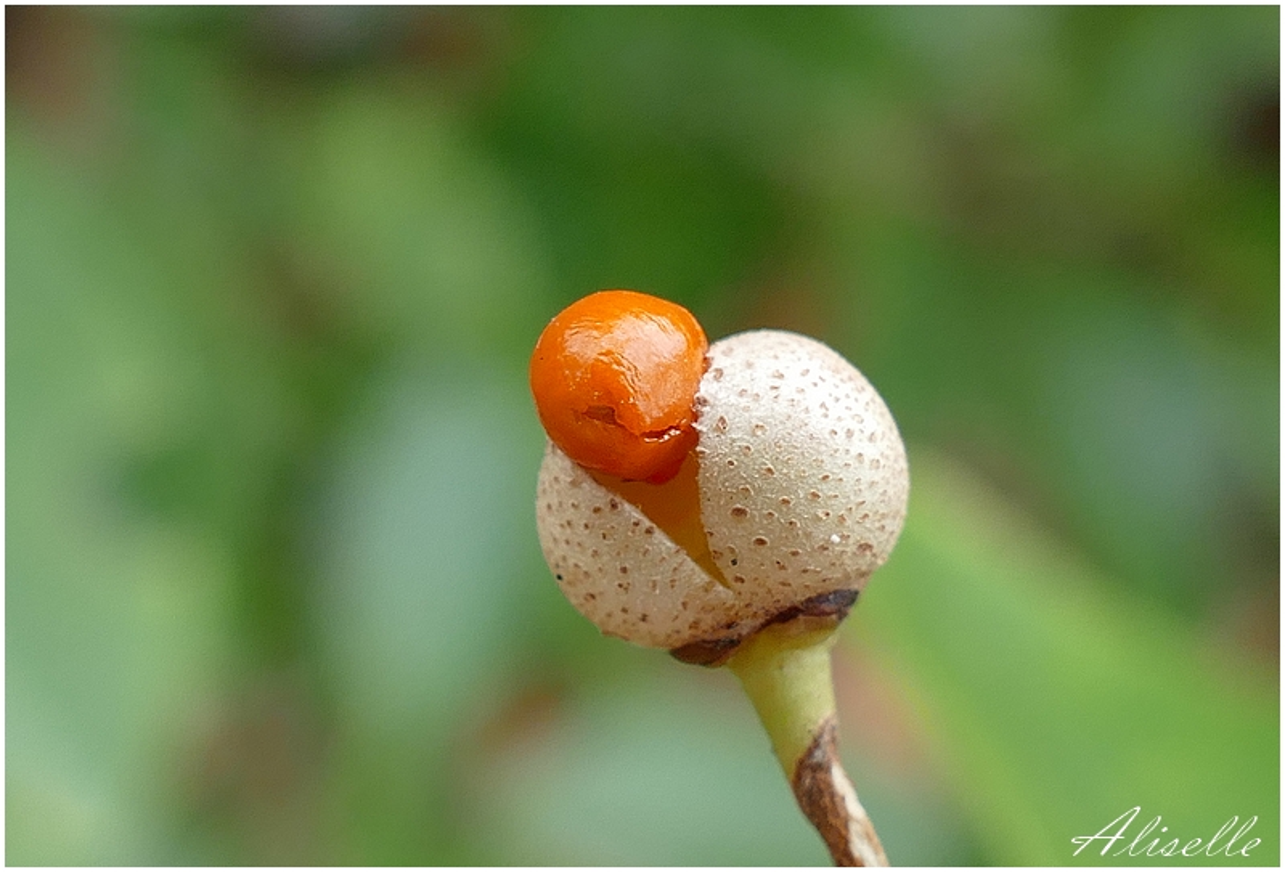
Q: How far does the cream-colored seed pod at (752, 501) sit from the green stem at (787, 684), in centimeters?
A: 0.6 cm
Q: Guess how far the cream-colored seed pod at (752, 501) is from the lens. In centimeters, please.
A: 5.1 cm
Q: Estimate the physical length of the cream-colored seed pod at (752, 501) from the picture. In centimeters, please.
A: 1.1 cm
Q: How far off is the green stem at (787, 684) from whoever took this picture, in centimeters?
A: 5.3 cm
